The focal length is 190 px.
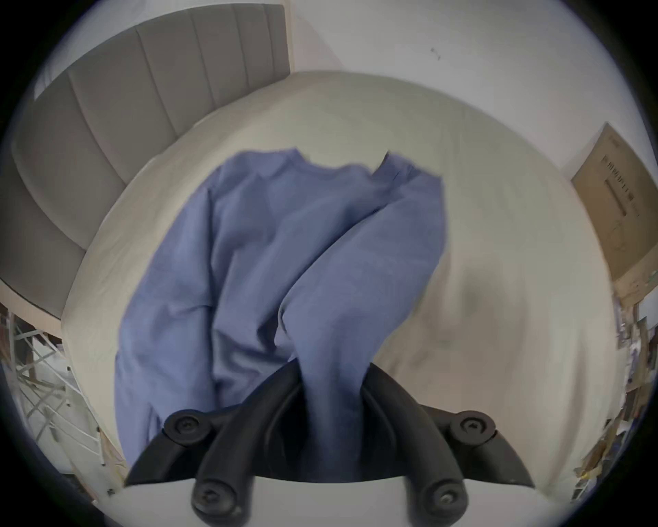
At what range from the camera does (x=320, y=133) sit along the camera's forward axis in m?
0.262

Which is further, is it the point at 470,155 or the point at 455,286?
the point at 470,155

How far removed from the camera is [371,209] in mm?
175

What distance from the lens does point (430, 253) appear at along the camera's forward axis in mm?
166

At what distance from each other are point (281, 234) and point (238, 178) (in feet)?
0.353

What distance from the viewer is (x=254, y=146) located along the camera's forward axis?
253 millimetres

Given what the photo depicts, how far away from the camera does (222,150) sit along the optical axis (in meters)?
0.259

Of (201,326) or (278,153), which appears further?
(278,153)

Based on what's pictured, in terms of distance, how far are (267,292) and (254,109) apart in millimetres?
473

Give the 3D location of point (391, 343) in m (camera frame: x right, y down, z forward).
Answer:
(0.048, 0.061, 0.138)

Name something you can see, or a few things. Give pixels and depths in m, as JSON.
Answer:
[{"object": "shirt", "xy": [284, 256], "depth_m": 0.159}]

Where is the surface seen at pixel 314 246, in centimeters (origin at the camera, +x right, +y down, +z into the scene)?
(-1.3, -1.5, 16.0)

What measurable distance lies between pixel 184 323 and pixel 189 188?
19.4 centimetres

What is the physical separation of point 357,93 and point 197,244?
546 millimetres

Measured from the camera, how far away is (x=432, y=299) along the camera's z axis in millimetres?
150

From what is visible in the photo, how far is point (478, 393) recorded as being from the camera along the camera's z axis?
10.9cm

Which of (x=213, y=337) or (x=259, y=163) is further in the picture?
(x=259, y=163)

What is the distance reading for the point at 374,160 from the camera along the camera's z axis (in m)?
0.225
